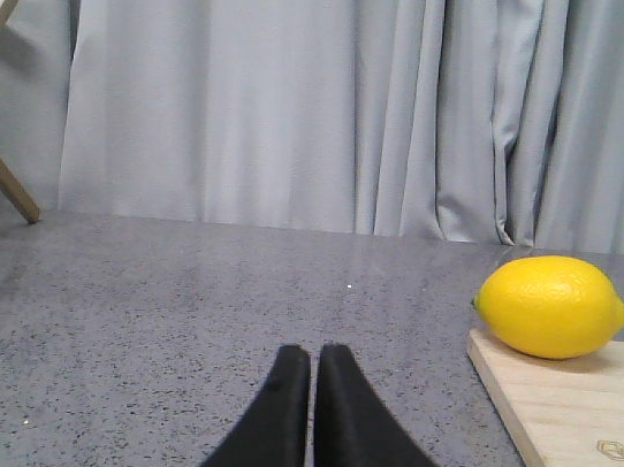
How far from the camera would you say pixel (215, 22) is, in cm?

70.0cm.

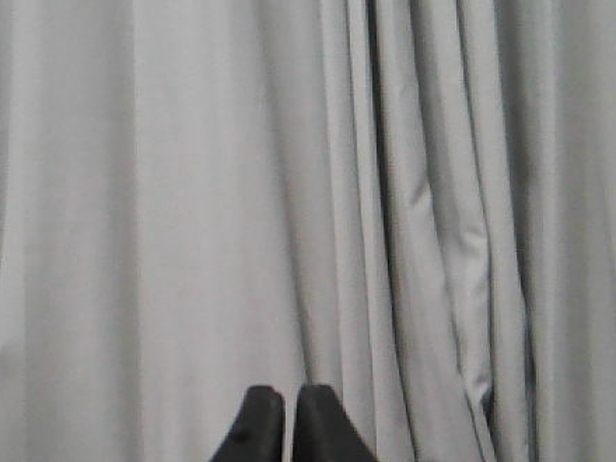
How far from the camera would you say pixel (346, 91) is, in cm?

74.8cm.

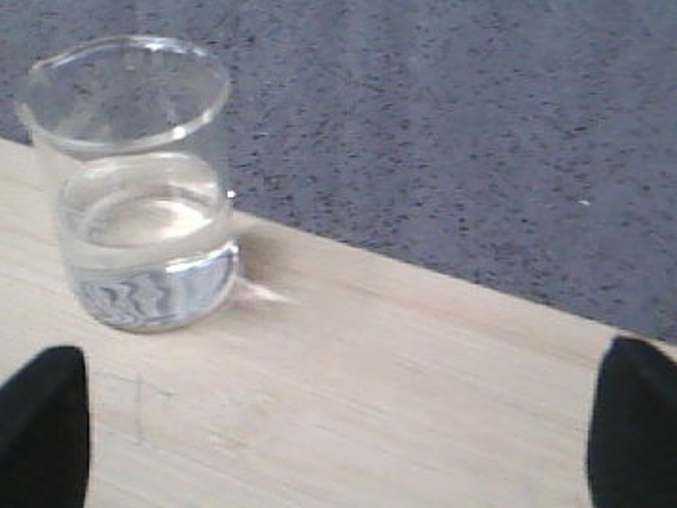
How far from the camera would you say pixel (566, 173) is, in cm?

32.5cm.

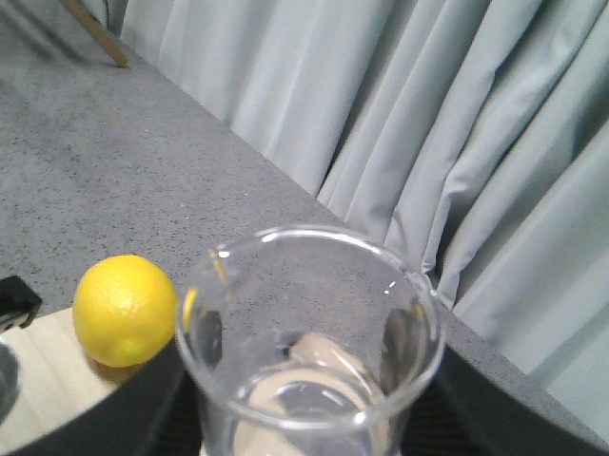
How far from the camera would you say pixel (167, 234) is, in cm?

47.6cm.

